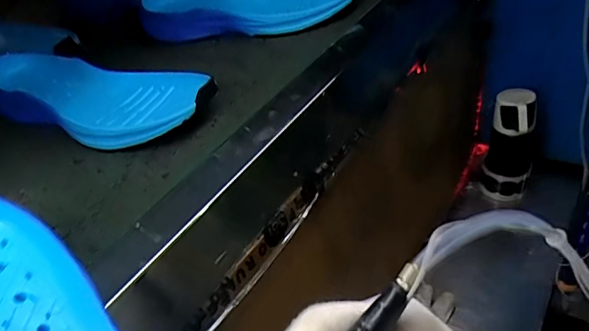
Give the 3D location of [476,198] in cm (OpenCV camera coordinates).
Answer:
(34.7, 6.2, 88.3)

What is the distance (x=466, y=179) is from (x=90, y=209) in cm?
73.6

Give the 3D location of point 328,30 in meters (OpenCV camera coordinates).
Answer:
(0.042, -0.165, 0.558)

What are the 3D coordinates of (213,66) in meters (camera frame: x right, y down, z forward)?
(-0.092, -0.112, 0.520)

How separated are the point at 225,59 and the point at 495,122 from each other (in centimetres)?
48.7

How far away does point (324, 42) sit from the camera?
538 mm

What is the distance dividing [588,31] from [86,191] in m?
0.80

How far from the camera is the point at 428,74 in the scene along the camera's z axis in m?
0.78

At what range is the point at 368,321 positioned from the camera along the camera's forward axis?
0.19m

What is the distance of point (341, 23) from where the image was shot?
0.57 meters

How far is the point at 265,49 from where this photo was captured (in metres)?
0.54

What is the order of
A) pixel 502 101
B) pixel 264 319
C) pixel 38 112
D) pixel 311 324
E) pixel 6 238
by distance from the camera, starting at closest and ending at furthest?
pixel 311 324 → pixel 6 238 → pixel 38 112 → pixel 264 319 → pixel 502 101

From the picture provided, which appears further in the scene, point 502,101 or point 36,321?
point 502,101

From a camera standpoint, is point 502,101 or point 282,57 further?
point 502,101

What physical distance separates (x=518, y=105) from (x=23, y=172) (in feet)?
2.25

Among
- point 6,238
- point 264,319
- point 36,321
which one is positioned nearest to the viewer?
point 36,321

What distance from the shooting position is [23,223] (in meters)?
0.26

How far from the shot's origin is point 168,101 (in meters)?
0.43

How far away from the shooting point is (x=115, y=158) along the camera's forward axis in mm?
409

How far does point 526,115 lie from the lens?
0.74 meters

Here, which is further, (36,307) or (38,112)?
(38,112)

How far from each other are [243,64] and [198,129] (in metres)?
0.14

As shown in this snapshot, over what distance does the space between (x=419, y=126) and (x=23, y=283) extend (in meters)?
0.81
